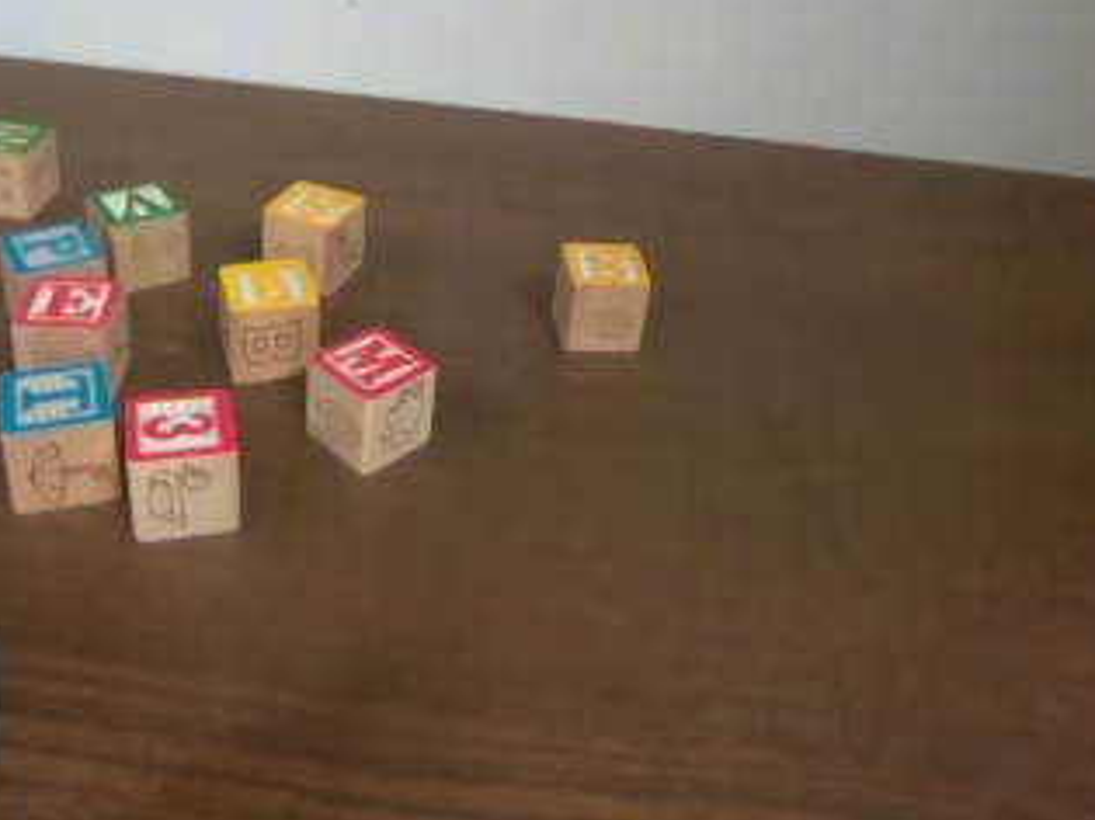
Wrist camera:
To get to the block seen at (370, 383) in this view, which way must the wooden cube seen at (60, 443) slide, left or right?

right

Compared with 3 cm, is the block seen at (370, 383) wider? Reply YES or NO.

YES

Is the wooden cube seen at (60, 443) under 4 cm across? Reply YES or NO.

YES

